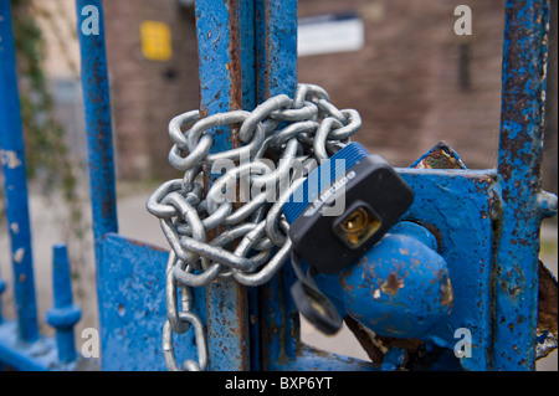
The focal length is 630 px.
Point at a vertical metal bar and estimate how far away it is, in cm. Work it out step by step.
Pixel: (63, 306)
Edge pixels: (60, 245), (66, 361)
Apparent size = √((66 − 60)² + (361 − 245)²) = 116 px
Physical size ≈ 10.8 cm
Depth = focal length × physical size ÷ apparent size = 630 × 10.8 ÷ 116 = 58.7 cm
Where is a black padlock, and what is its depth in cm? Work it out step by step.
Pixel: (345, 207)
Edge pixels: (297, 253), (389, 164)
Apparent size = √((389 − 297)² + (253 − 164)²) = 128 px
Physical size ≈ 6.3 cm
Depth = focal length × physical size ÷ apparent size = 630 × 6.3 ÷ 128 = 31.0 cm
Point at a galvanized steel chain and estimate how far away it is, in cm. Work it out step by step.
Pixel: (219, 206)
Edge pixels: (164, 355), (308, 85)
Apparent size = √((308 − 164)² + (355 − 85)²) = 306 px
Physical size ≈ 16.7 cm
Depth = focal length × physical size ÷ apparent size = 630 × 16.7 ÷ 306 = 34.4 cm
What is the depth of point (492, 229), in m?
0.334
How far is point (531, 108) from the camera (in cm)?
31.1
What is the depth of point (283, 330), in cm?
41.4
